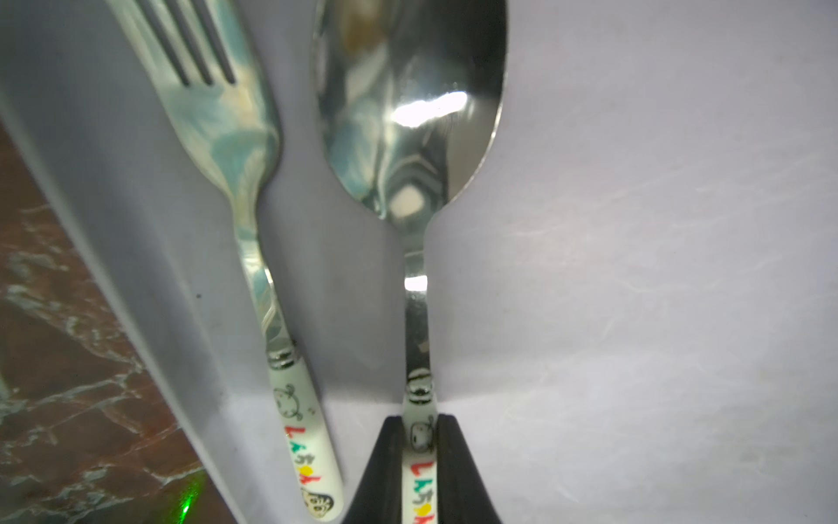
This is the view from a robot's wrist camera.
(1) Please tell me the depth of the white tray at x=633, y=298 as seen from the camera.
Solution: 87 millimetres
